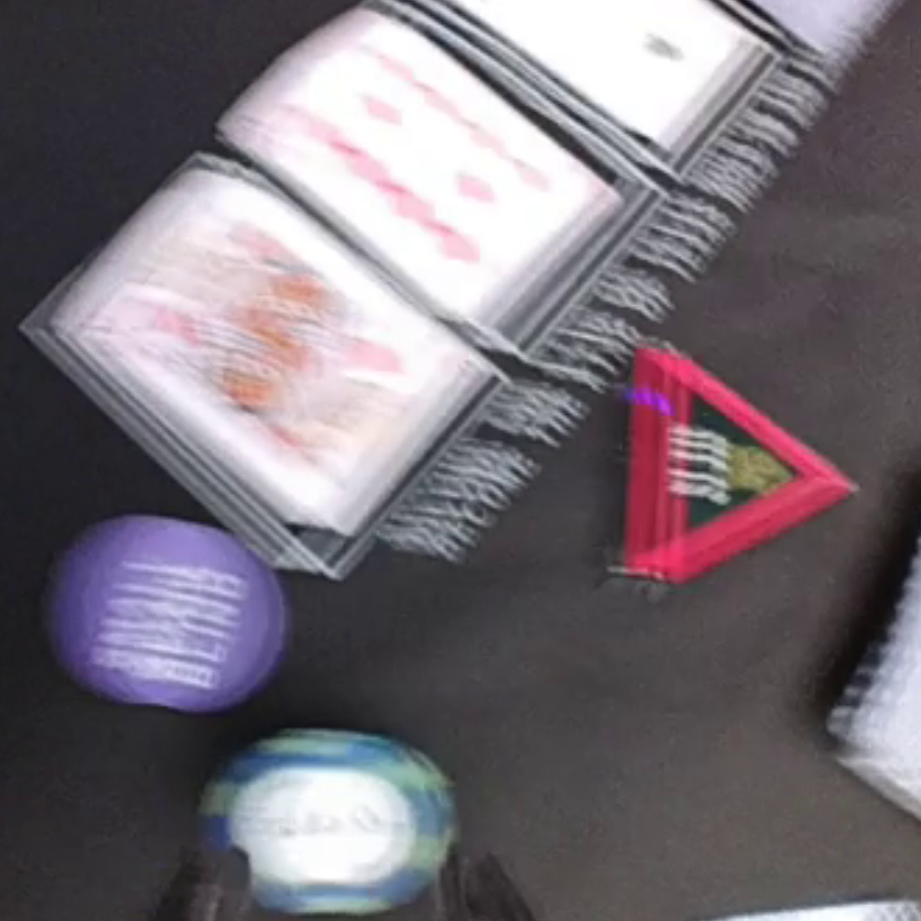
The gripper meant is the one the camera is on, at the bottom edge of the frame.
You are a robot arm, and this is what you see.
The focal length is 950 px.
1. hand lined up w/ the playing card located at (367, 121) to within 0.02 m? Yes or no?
No
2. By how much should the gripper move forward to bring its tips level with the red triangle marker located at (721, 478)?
146 mm
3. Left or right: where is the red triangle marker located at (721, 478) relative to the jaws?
Right
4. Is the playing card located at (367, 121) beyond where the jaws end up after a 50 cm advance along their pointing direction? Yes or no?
No
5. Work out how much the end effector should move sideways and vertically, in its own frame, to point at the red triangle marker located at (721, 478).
Right by 101 mm; down by 34 mm
